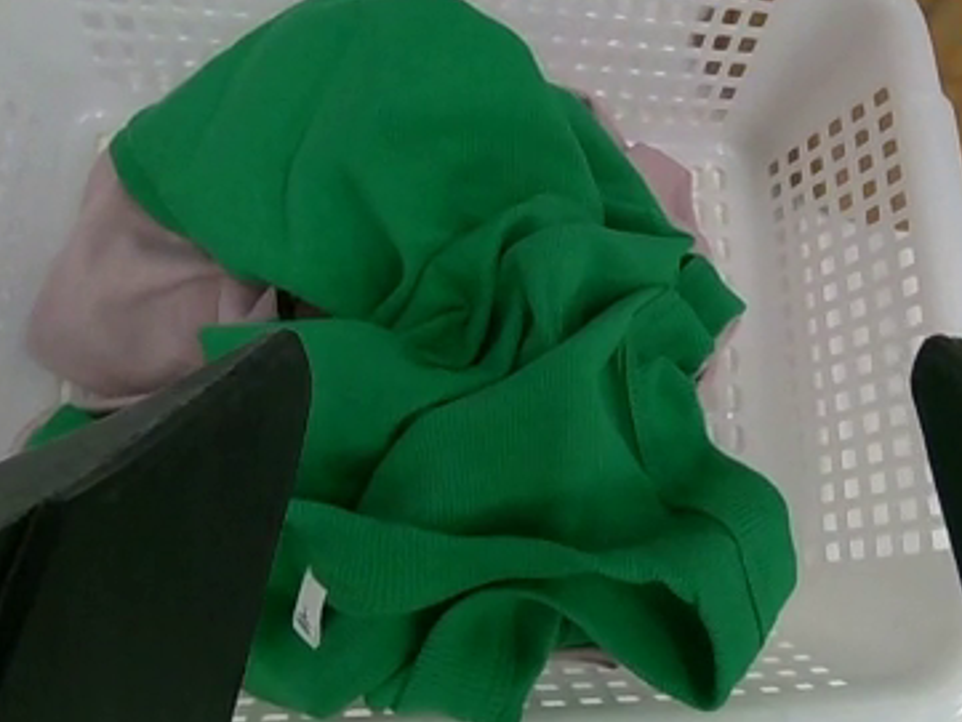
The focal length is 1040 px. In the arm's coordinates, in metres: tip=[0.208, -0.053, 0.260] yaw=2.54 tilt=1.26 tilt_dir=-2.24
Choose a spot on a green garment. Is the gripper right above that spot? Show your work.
Green garment: pixel (518, 494)
Going straight down, the gripper lands at: (515, 484)
Offset right in the picture ≈ 0.001 m
Offset up in the picture ≈ -0.002 m
Picture right, in the arm's axes = (cos(yaw), sin(yaw)) = (cos(2.54), sin(2.54)) = (-0.824, 0.566)
Picture up, in the arm's axes = (-sin(yaw), cos(yaw)) = (-0.566, -0.824)
Move = offset right × picture right + offset up × picture up = 0.001 × (-0.824, 0.566) + (-0.002) × (-0.566, -0.824) = (0.000, 0.002) m
Goal = tip + move = (0.208, -0.053) + (0.000, 0.002) = (0.208, -0.051) m
Length of the move = √(0.000² + 0.002²) = 0.002 m
Lined up (within 0.02 m)? 0.002 < 0.02, so yes
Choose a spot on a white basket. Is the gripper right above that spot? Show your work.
White basket: pixel (17, 1)
Going straight down, the gripper lands at: (515, 484)
Offset right in the picture ≈ -0.169 m
Offset up in the picture ≈ 0.159 m
Picture right, in the arm's axes = (cos(yaw), sin(yaw)) = (cos(2.54), sin(2.54)) = (-0.824, 0.566)
Picture up, in the arm's axes = (-sin(yaw), cos(yaw)) = (-0.566, -0.824)
Move = offset right × picture right + offset up × picture up = -0.169 × (-0.824, 0.566) + 0.159 × (-0.566, -0.824) = (0.049, -0.227) m
Goal = tip + move = (0.208, -0.053) + (0.049, -0.227) = (0.257, -0.280) m
Length of the move = √(0.049² + (-0.227)²) = 0.232 m
Lined up (within 0.02 m)? 0.232 ≥ 0.02, so no
